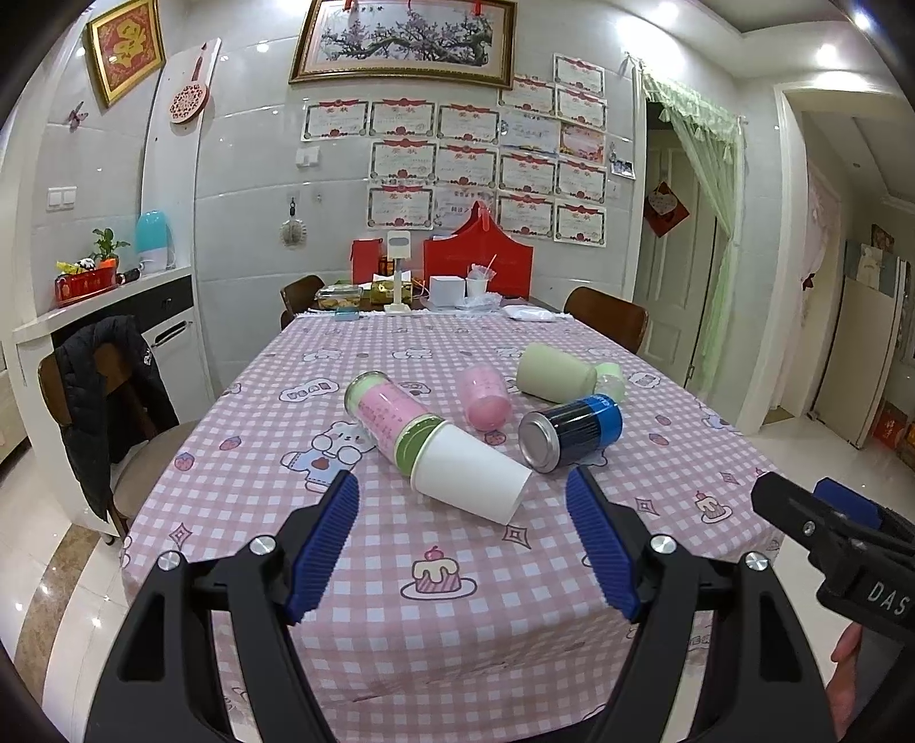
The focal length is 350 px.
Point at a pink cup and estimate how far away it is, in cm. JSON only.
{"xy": [481, 385], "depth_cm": 43.5}
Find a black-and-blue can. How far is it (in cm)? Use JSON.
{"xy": [570, 432], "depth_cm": 33.8}
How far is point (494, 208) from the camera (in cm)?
139.3
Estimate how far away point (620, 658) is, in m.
0.257
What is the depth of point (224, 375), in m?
1.449
